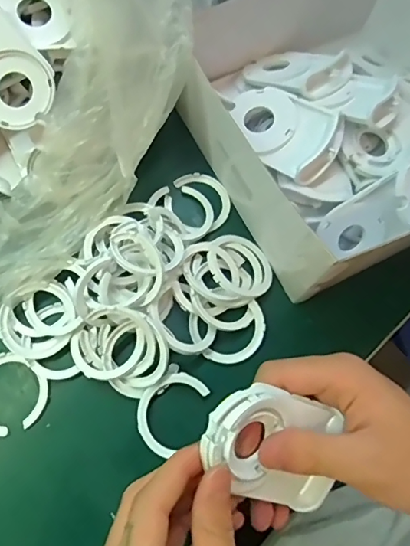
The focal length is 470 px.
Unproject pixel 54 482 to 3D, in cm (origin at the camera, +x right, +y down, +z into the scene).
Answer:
(-9.5, 12.9, 30.6)

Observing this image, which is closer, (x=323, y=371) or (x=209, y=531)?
(x=209, y=531)

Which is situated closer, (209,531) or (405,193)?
(209,531)

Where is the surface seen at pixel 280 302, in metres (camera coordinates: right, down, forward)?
(0.052, 0.019, 0.347)

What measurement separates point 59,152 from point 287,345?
206 mm

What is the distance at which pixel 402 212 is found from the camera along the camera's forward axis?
0.32 metres

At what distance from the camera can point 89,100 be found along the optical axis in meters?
0.30

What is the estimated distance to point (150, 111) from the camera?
0.973 feet

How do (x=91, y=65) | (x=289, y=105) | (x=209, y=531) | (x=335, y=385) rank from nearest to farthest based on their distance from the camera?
(x=209, y=531) < (x=335, y=385) < (x=91, y=65) < (x=289, y=105)

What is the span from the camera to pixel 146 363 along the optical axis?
1.029 ft

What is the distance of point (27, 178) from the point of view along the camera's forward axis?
0.33m

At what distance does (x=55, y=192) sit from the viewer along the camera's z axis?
0.33 metres

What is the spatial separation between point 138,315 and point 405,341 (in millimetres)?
840

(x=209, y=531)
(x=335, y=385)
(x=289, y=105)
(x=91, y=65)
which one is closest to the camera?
(x=209, y=531)

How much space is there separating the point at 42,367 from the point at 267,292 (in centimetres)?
16.3

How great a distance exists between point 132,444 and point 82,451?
0.106ft

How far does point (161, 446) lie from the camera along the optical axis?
0.31 m

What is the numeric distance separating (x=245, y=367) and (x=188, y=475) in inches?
4.13

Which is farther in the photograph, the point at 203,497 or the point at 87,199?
the point at 87,199

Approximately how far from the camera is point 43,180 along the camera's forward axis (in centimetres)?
32.6

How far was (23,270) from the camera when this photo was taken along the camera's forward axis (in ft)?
1.04

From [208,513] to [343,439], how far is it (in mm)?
76

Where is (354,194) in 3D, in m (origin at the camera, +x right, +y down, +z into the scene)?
(0.107, -0.059, 0.348)
